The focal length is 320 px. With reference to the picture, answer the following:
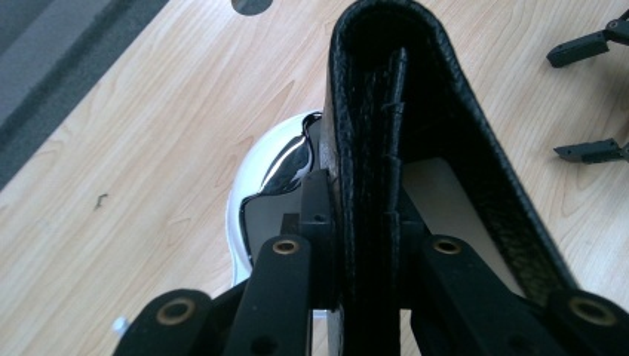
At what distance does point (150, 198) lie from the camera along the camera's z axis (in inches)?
12.29

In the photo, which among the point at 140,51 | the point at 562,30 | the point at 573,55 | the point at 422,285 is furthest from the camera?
the point at 140,51

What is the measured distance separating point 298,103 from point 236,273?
0.171 metres

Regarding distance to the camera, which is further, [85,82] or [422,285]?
[85,82]

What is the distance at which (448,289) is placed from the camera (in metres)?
0.061

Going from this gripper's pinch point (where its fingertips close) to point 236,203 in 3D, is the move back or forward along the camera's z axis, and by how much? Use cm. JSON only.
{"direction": "forward", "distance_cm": 7.9}

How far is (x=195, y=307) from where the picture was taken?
60 millimetres

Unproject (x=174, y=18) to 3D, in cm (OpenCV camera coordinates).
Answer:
(-15.9, -18.1, 36.3)

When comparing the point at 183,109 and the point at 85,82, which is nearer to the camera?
the point at 183,109

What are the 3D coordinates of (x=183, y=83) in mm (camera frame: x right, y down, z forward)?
(-140, -100, 340)

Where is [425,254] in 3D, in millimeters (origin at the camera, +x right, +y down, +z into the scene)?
(25, 17, 73)

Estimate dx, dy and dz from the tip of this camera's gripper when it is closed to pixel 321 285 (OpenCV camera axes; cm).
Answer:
(-0.8, 2.0, -3.2)

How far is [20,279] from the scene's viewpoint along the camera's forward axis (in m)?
0.304

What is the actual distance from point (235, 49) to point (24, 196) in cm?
26.3

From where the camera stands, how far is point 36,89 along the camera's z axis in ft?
3.462

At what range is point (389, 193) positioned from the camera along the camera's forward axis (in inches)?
3.07

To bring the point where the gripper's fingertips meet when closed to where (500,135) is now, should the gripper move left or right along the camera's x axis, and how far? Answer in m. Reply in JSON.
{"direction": "right", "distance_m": 0.161}

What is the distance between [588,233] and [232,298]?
0.315 meters

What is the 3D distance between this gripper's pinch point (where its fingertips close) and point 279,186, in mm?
74

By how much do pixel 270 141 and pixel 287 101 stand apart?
0.457 feet

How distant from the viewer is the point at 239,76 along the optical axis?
0.336 metres

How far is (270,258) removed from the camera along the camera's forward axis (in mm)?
72

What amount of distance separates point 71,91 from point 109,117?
0.936 metres

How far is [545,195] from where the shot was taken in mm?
278

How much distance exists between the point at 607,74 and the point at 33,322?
57.8cm

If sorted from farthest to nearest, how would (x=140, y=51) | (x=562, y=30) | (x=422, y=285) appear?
1. (x=140, y=51)
2. (x=562, y=30)
3. (x=422, y=285)

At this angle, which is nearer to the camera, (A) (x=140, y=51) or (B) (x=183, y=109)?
(B) (x=183, y=109)
